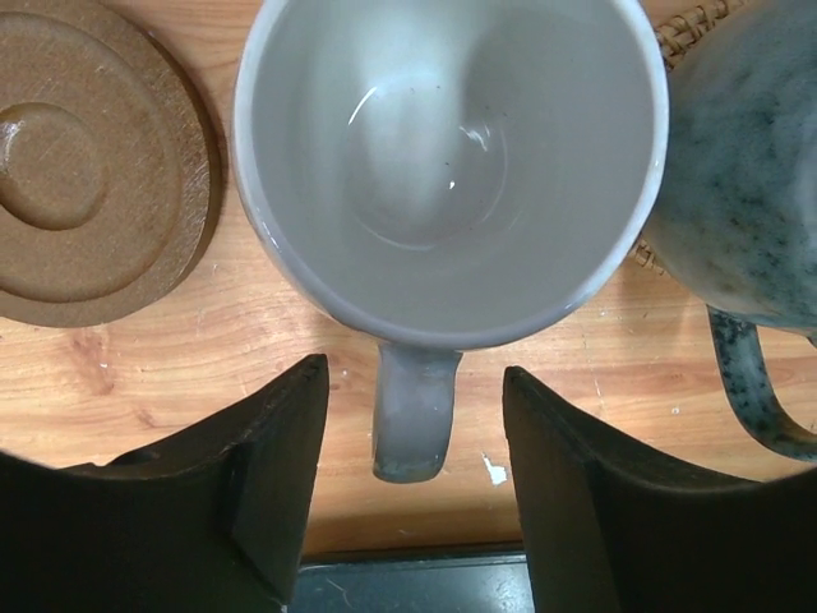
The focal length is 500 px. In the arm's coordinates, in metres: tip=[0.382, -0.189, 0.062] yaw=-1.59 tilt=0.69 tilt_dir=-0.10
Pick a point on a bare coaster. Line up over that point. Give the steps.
Bare coaster: at (89, 153)
Where the gripper would land: (413, 372)
Gap right in the picture ≈ -0.108 m
Gap up in the picture ≈ 0.065 m
Picture right, in the arm's axes = (cos(yaw), sin(yaw)) = (cos(-1.59), sin(-1.59)) = (-0.019, -1.000)
Picture up, in the arm's axes = (-sin(yaw), cos(yaw)) = (1.000, -0.019)
Move = gap right × picture right + gap up × picture up = -0.108 × (-0.019, -1.000) + 0.065 × (1.000, -0.019) = (0.067, 0.107) m
Target = tip + move = (0.382, -0.189) + (0.067, 0.107) = (0.449, -0.082) m
Length of the move = √(0.067² + 0.107²) = 0.126 m
Lined up before moving (within 0.02 m)? 0.126 ≥ 0.02, so no
